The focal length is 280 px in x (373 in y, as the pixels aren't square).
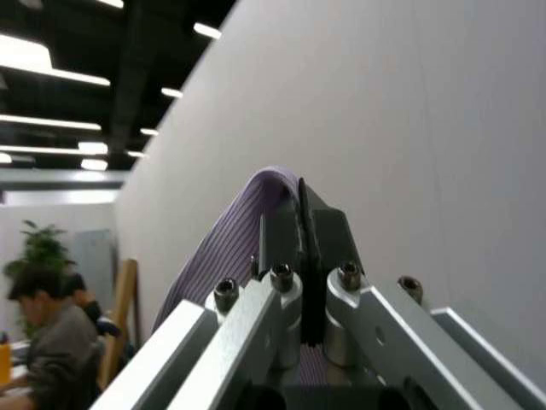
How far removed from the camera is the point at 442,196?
2.216ft

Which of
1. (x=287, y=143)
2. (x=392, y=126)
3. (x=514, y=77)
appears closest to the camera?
(x=514, y=77)

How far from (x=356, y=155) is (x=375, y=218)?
0.158 metres

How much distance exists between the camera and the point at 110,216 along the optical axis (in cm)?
442.6

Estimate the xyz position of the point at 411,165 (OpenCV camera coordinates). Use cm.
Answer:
(37.4, -8.2, 73.3)

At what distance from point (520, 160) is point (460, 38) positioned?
24.3cm

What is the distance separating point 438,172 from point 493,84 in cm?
17.3

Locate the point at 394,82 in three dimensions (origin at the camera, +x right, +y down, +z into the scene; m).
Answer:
(0.342, -0.257, 0.762)

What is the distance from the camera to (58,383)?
134.7cm

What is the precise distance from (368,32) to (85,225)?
4.664 m

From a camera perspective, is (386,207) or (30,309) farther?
(30,309)

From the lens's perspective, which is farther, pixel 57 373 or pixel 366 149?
pixel 57 373

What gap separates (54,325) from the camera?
4.679 ft

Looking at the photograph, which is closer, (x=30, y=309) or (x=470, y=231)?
(x=470, y=231)

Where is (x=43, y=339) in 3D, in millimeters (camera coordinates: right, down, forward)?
(-1144, 502, 1382)

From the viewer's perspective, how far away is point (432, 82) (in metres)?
0.685

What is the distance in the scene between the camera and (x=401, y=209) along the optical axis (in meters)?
0.760

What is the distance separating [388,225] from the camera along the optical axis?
790 millimetres

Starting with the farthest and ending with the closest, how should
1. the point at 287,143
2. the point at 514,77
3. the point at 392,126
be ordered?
1. the point at 287,143
2. the point at 392,126
3. the point at 514,77

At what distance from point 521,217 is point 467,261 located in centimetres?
12.3

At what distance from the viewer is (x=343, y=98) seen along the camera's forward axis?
89.9 centimetres

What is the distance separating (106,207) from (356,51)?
463.8cm

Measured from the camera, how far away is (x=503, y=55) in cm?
57.2
